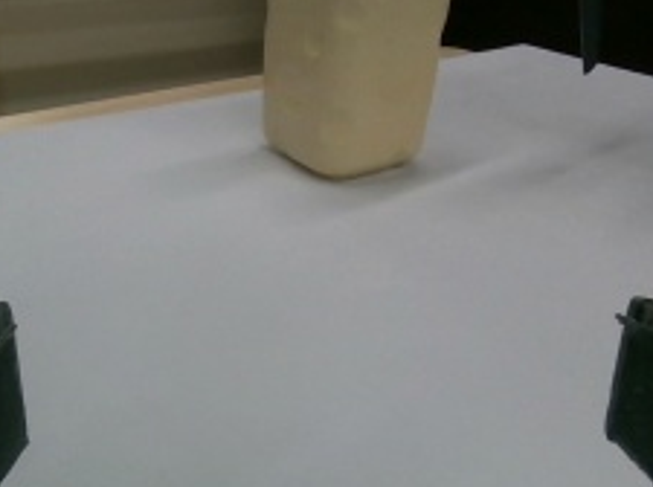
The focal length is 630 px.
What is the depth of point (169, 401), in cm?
21.7
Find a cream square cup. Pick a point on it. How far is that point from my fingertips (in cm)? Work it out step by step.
Where the fingertips would meet: at (307, 326), depth ≈ 11.4 cm
Cream square cup: at (352, 18), depth ≈ 31.3 cm
Forward = object depth − fingertip depth = 31.3 − 11.4 = 19.9 cm
Right of the fingertips ≈ 4.0 cm
Down from the fingertips ≈ -14.0 cm
Distance = √(forward² + right² + down²) = √(19.9² + 4.0² + (-14.0)²) = 24.7 cm
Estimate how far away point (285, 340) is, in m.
0.246
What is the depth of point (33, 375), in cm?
22.6
